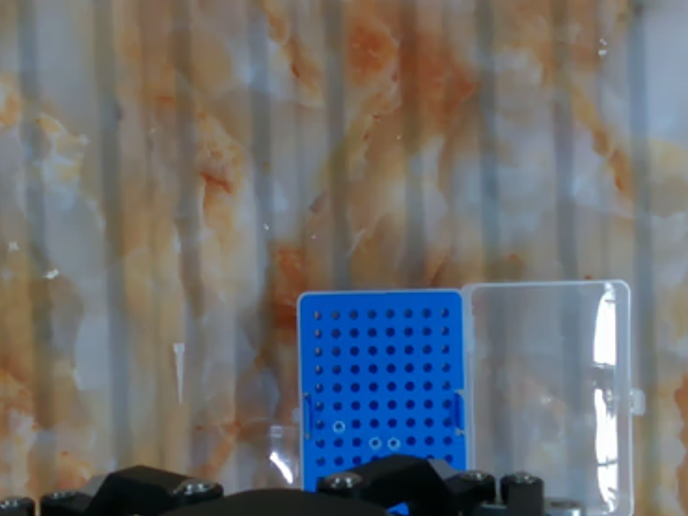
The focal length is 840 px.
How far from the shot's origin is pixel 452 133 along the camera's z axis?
453 mm

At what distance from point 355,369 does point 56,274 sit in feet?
0.538

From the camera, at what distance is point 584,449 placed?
1.520ft

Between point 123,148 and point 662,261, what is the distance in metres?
0.293

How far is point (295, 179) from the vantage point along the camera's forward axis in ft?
1.462

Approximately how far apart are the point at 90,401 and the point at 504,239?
236mm

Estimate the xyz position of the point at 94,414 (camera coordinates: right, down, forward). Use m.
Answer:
(-0.132, 0.083, 0.437)

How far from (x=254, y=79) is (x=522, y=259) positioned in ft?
0.565

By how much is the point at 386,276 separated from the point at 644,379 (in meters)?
0.148

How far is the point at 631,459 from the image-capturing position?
467mm

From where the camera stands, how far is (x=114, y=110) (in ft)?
1.427

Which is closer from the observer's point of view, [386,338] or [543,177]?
[386,338]

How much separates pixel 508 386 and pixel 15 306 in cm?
26.4

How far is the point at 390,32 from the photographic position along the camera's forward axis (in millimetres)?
449

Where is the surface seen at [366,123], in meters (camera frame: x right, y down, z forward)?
(0.012, -0.071, 0.449)

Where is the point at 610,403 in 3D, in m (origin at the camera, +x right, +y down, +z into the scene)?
(0.142, 0.078, 0.465)

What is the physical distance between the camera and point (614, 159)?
46.3cm

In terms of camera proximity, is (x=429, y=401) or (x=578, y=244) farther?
(x=578, y=244)

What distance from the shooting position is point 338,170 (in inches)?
17.63

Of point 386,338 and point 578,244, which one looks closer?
point 386,338

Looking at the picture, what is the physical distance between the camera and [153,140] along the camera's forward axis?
43.7 cm
